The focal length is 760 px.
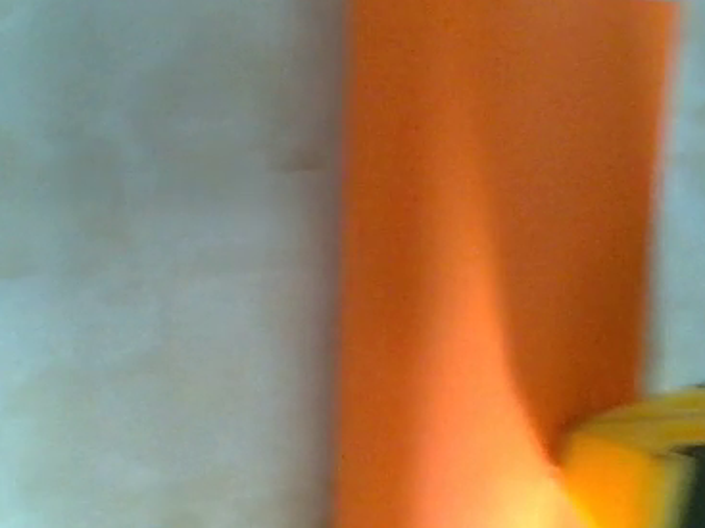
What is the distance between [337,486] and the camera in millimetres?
158

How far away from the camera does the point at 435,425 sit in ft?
0.53

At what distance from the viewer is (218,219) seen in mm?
141

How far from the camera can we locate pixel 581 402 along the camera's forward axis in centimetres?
18.0

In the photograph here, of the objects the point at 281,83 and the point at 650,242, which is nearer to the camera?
the point at 281,83

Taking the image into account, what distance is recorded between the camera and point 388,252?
153 millimetres

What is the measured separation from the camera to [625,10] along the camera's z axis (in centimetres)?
17.0

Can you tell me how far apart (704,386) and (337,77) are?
119 mm

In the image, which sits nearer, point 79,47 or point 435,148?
point 79,47

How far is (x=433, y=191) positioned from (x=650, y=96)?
0.06 m

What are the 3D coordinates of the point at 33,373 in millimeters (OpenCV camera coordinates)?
(-57, 19, 132)

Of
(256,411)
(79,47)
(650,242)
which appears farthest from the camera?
(650,242)

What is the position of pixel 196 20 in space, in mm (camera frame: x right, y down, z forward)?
(-28, -43, 135)

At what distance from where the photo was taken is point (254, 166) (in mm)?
143

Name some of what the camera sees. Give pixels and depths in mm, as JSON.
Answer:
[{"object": "sheet", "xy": [492, 217], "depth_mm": 161}]

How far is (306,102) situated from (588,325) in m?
0.09

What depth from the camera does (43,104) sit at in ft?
0.42

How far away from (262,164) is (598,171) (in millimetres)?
79
